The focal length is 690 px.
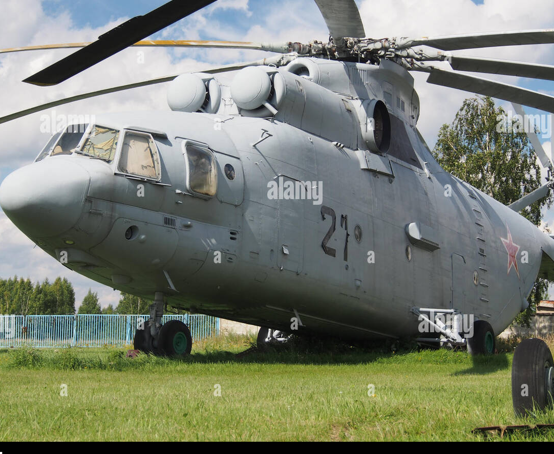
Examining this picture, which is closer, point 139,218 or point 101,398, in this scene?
point 101,398

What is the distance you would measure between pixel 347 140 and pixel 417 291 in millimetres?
3952

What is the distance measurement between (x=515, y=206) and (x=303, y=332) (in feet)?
33.1

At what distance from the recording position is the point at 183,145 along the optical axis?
11.7m

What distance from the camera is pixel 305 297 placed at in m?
13.3

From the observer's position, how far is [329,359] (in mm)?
14487

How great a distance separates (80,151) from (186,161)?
1.74 metres

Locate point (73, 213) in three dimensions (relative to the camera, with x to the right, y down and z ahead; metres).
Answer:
(-3.04, -0.21, 10.38)

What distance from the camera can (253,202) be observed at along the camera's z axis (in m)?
12.5

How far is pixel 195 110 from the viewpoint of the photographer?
14.2 meters

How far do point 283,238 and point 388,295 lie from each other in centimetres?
344

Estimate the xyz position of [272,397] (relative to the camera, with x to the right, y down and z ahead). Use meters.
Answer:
(-0.05, 1.95, 7.89)

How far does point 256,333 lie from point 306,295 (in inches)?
819

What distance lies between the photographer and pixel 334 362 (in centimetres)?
1432

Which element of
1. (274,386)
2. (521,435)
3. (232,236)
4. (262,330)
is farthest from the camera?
(262,330)

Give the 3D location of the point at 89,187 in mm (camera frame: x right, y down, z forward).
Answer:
(-2838, -607, 10491)

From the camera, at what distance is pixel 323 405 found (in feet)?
22.6

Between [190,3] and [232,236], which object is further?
[232,236]

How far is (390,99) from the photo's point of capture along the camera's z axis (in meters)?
16.3

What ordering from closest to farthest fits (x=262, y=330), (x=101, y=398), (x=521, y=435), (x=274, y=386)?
1. (x=521, y=435)
2. (x=101, y=398)
3. (x=274, y=386)
4. (x=262, y=330)

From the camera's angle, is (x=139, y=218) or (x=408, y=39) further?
(x=408, y=39)

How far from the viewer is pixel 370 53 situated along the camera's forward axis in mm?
15571

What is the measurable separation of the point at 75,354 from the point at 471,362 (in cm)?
817
